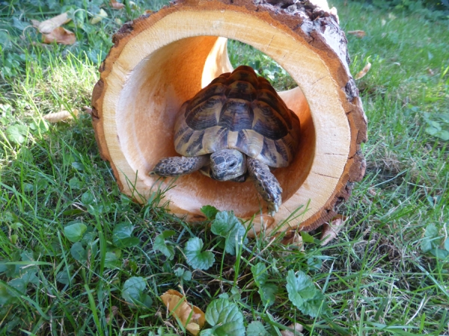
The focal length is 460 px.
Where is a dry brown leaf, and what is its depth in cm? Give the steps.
Pixel: (51, 23)
Opposite edges: (34, 26), (70, 19)
Size in the image = √((70 - 34)² + (26 - 19)²) = 37 px
Real size ≈ 5.0 cm
Distance = focal length · real size / size in the image = 460 · 5.0 / 37 = 62.2 cm
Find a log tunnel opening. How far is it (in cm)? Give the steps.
Pixel: (162, 109)
Opposite edges: (131, 73), (300, 204)
Size in the image = √((300 - 131)² + (204 - 73)²) = 214 px
Real size ≈ 20.8 cm
Distance = focal length · real size / size in the image = 460 · 20.8 / 214 = 44.7 cm
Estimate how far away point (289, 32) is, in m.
0.335
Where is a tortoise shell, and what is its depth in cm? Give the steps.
Pixel: (239, 119)
Opposite edges: (179, 113), (298, 125)
Size in the image = √((298 - 179)² + (125 - 113)²) = 120 px
Real size ≈ 11.5 cm
Distance = focal length · real size / size in the image = 460 · 11.5 / 120 = 44.1 cm
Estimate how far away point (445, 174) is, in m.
0.469
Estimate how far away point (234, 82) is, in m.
0.460
